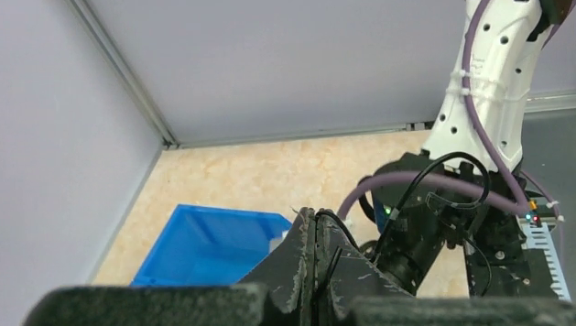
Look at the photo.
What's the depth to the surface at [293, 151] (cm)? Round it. 91 cm.
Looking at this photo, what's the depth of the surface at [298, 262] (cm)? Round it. 10 cm.
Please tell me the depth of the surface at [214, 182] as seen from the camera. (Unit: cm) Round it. 91 cm.
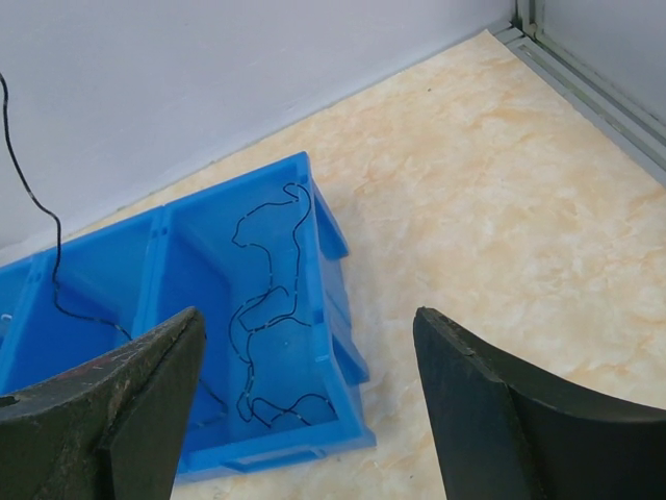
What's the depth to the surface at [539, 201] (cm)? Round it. 43 cm.
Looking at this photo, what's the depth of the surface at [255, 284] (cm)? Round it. 48 cm.
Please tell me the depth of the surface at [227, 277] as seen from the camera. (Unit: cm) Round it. 49 cm.
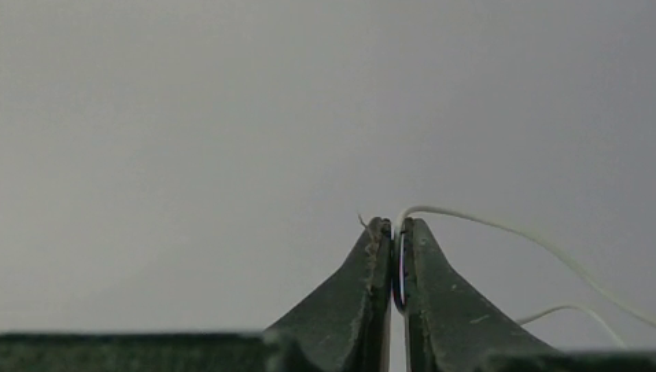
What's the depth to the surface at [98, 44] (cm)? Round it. 48 cm.
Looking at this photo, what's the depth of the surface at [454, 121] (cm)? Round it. 43 cm.
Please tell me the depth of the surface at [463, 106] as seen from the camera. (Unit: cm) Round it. 43 cm.
